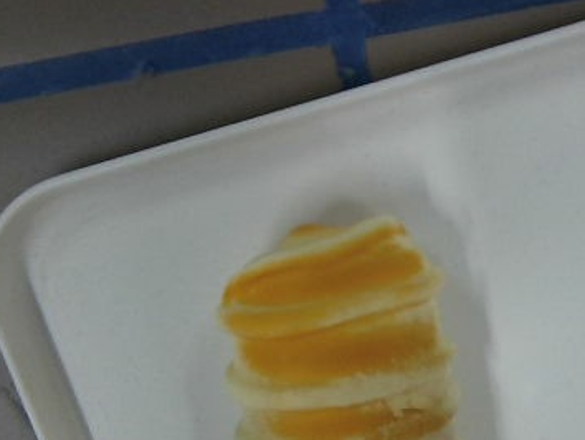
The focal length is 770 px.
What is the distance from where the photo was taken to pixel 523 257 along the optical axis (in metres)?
0.234

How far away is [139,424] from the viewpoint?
9.97 inches

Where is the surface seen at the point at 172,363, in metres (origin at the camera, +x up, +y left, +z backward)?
(-0.046, 0.038, -0.249)

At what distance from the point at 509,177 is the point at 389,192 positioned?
0.037m

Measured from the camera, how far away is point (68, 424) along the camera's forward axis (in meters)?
0.252

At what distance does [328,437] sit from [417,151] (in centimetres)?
8.8

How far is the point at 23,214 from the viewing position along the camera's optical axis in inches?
9.28

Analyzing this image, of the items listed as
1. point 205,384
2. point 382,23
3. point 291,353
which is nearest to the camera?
point 291,353

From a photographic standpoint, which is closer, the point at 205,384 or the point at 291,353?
the point at 291,353

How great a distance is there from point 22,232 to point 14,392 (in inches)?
2.17

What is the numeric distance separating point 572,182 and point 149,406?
152 millimetres

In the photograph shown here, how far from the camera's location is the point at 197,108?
0.777ft

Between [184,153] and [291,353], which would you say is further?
[184,153]

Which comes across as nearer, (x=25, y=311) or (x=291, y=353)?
(x=291, y=353)

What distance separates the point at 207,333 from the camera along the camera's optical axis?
246 millimetres

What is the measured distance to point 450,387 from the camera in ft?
0.710

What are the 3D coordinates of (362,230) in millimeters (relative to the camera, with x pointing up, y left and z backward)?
(-3, -19, -211)

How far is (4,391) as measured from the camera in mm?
257

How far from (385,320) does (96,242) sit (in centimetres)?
9.5

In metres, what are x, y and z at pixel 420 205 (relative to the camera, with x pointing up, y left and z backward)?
(0.004, -0.039, -0.234)

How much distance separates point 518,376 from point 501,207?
0.056m

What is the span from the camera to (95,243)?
24.4cm

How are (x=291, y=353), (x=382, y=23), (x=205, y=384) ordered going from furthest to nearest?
(x=205, y=384) → (x=382, y=23) → (x=291, y=353)
